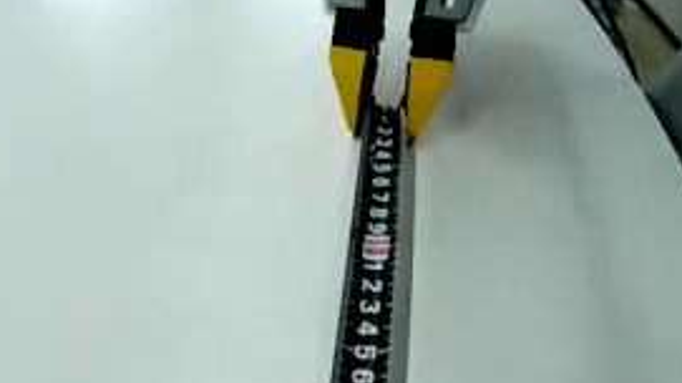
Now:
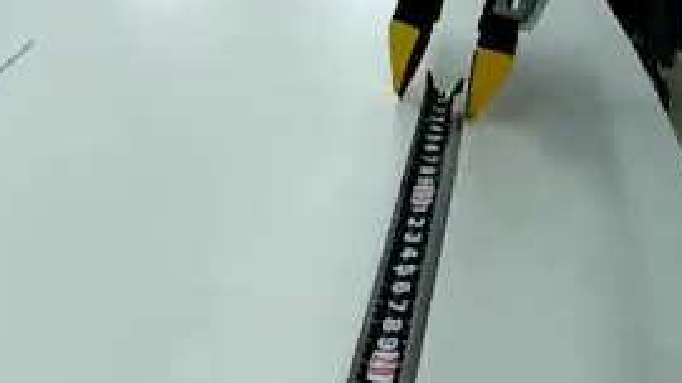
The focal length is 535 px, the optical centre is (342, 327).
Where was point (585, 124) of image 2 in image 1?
[545, 101]
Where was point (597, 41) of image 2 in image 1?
[550, 17]
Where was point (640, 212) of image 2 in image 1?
[613, 188]
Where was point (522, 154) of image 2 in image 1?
[483, 141]
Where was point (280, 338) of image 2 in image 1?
[253, 374]
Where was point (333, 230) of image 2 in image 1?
[294, 249]
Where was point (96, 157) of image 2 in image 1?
[41, 199]
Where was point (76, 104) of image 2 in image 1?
[16, 144]
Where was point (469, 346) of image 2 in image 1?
[452, 357]
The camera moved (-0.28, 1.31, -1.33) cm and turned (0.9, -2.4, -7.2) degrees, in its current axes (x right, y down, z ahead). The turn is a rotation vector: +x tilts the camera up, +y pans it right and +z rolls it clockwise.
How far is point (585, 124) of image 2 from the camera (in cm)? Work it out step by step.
Same point in image 1: (545, 101)
Lens distortion: too large to triangulate
Depth ≈ 30.9 cm
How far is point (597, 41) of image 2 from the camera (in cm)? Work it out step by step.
Same point in image 1: (550, 17)
Lens distortion: too large to triangulate
Depth ≈ 38.5 cm
